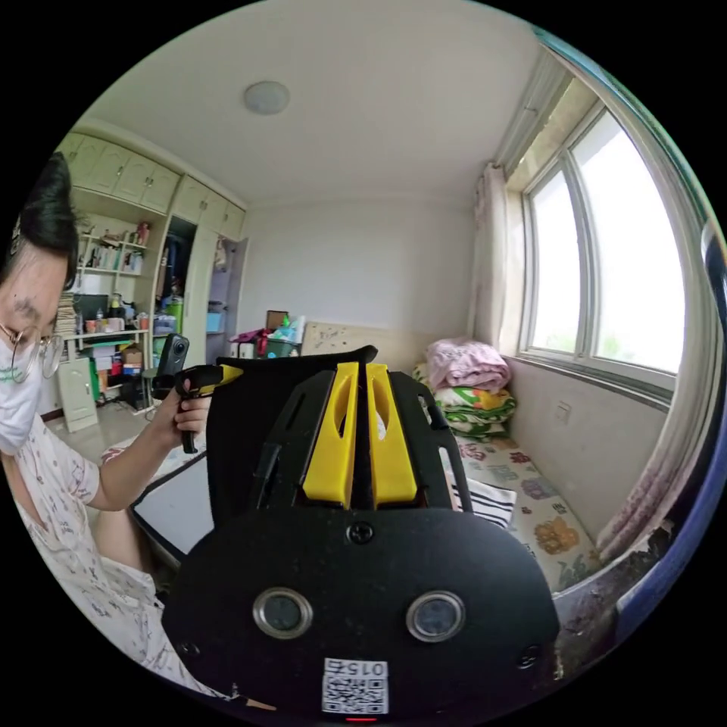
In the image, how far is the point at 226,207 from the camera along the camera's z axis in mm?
2497

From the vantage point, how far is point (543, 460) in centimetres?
96.8

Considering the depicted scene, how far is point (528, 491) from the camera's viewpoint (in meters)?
0.82

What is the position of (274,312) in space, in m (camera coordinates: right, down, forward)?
(-1.349, -0.896, 3.136)

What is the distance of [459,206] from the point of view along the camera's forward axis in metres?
2.35

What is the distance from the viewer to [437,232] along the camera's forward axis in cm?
249.3

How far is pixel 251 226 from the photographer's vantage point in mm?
2971

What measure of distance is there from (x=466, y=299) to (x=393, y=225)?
144.6 centimetres

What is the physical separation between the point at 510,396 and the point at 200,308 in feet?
13.32

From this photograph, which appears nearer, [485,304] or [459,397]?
[459,397]

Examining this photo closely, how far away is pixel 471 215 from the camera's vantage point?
7.672 ft

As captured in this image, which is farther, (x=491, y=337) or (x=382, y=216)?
(x=382, y=216)

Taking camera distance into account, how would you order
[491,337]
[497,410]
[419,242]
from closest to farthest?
1. [497,410]
2. [491,337]
3. [419,242]

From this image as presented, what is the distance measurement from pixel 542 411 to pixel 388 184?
3218 millimetres

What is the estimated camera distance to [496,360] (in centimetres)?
147.8

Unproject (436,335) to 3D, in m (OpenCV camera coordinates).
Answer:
(1.023, -0.455, 2.765)

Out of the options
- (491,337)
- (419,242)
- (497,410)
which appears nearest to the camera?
(497,410)

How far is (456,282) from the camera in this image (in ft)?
8.47

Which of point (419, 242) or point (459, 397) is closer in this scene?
point (459, 397)

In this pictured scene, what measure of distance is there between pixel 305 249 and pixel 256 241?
3.299ft

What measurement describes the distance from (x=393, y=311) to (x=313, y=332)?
1179mm

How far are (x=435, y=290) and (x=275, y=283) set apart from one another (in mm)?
2397

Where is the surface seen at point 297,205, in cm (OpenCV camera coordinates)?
(-101.1, -263.9, 278.4)
